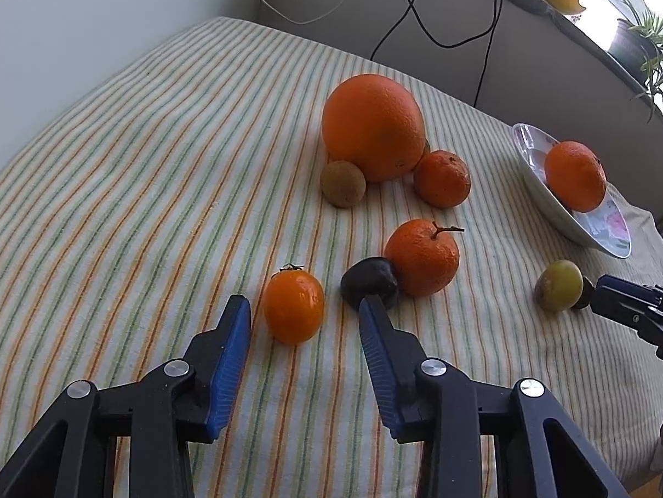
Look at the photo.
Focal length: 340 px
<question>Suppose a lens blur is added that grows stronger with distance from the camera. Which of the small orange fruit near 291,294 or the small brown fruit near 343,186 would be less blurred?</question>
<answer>the small orange fruit</answer>
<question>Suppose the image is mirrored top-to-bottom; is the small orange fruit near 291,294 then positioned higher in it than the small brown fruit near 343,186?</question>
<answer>yes</answer>
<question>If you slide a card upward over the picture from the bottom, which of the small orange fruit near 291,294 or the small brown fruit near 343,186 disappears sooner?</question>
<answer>the small orange fruit</answer>
